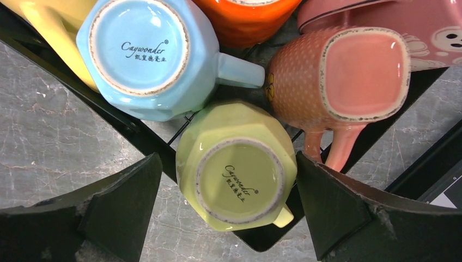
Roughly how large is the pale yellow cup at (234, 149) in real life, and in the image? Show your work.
Actual size ~ 7.4 cm
Edges: (232, 102), (240, 229)
Size in pixels = sqrt((240 - 232)**2 + (229 - 102)**2) = 127 px
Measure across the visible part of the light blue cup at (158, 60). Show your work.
Actual size ~ 9.0 cm
Edges: (83, 60), (243, 60)
Size in pixels = 243 - 83 = 160 px
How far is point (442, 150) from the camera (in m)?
0.262
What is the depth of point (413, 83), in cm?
19.8
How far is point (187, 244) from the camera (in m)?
0.274
